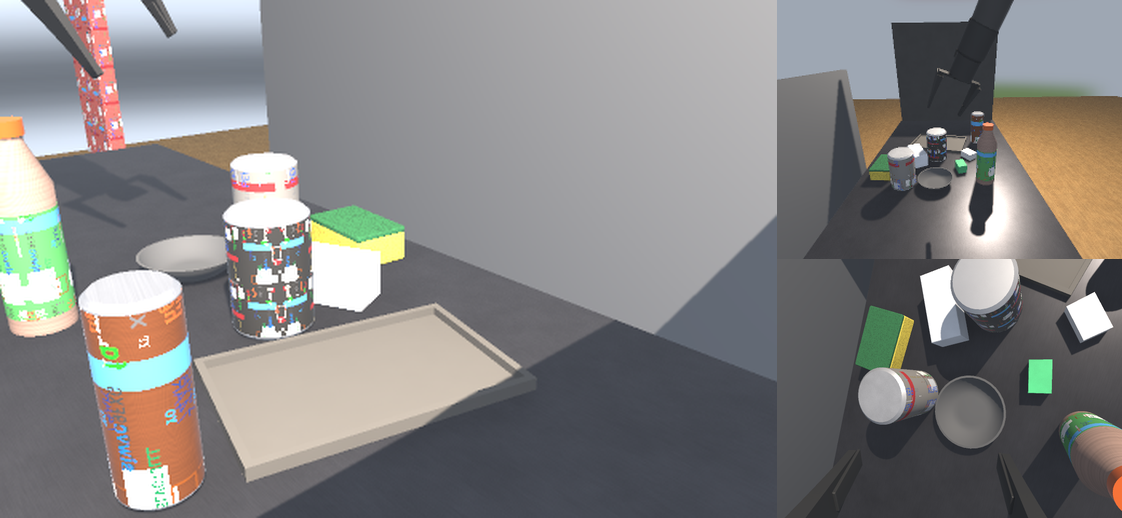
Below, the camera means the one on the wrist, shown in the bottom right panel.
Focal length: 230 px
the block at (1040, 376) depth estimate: 31 cm
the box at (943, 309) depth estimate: 33 cm
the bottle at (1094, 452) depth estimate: 18 cm
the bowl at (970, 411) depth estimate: 36 cm
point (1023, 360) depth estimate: 34 cm
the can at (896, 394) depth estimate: 29 cm
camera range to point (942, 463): 39 cm
